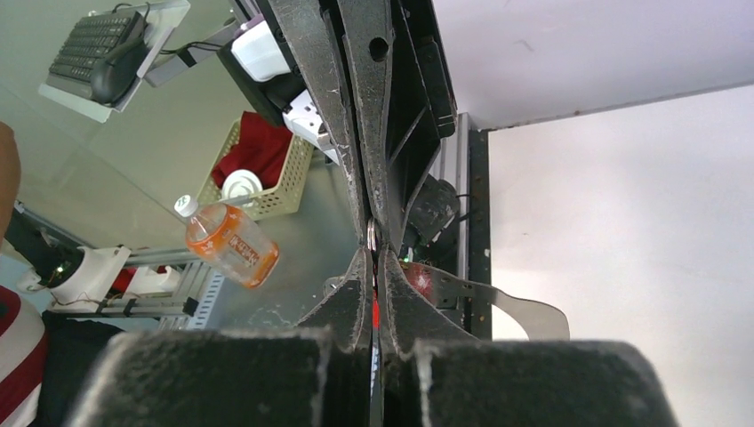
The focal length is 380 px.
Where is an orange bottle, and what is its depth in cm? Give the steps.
Position in the image: (226, 239)
Opposite edges: (177, 202), (271, 271)
Apparent size = sqrt((271 - 177)^2 + (271 - 202)^2) = 117 px
True size ≈ 19.4 cm
Distance from the camera = focal length * true size / apparent size = 380 * 19.4 / 117 = 63.0 cm
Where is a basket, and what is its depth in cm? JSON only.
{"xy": [276, 202], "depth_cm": 74.9}
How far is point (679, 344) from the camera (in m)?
0.41
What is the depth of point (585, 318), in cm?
46.3
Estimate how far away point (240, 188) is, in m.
0.80
